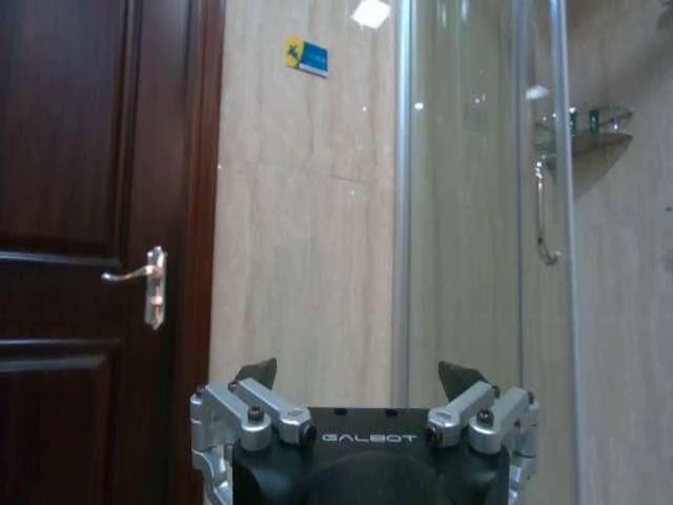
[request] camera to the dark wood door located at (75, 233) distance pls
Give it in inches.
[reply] 30.1
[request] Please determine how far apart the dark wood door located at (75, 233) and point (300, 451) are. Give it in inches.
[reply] 34.2
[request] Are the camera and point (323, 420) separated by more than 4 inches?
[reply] Yes
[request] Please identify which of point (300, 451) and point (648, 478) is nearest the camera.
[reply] point (300, 451)
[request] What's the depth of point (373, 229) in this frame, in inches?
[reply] 38.7
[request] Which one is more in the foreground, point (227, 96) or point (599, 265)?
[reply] point (227, 96)
